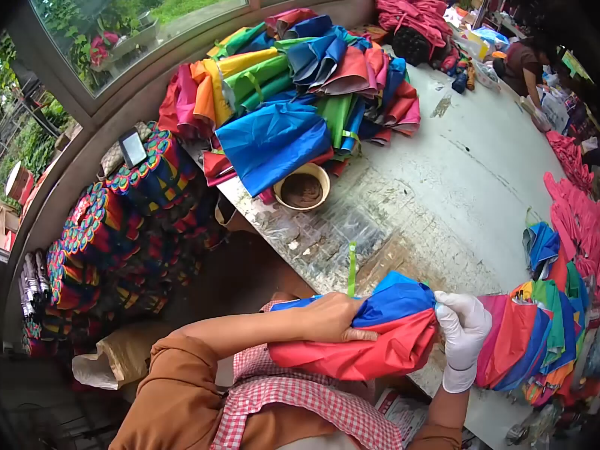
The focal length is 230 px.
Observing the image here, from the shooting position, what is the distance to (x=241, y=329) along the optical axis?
0.314m

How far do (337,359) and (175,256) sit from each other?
0.941 metres

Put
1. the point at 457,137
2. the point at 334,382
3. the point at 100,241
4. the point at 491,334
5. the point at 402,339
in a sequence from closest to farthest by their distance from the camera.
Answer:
the point at 402,339, the point at 334,382, the point at 491,334, the point at 100,241, the point at 457,137

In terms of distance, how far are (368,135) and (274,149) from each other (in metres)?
0.336

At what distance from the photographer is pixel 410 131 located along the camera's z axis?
717 mm

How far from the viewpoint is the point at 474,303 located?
200 millimetres

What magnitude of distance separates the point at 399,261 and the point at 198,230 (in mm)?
889

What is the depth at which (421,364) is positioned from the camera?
0.232 m

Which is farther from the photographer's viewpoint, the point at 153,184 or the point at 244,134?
the point at 153,184

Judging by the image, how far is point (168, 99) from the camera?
58.5 centimetres

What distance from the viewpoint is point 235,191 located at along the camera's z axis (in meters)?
0.672

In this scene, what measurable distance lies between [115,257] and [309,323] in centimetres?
81.3

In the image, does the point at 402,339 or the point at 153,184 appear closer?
the point at 402,339

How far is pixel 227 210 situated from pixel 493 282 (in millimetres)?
977

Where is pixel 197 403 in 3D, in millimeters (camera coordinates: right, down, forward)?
(-100, 174, 156)

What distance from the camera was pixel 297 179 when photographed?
625mm

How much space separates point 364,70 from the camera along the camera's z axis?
565 millimetres

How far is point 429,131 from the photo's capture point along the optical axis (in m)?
0.747

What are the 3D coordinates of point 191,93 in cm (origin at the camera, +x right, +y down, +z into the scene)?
(-33.4, -41.3, 57.5)

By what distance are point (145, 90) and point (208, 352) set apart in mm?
823

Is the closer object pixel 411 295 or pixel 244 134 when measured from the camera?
pixel 411 295

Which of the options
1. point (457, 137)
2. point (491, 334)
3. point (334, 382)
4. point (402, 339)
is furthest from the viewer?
point (457, 137)

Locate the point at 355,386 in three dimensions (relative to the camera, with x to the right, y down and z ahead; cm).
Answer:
(11.0, 31.2, 35.8)
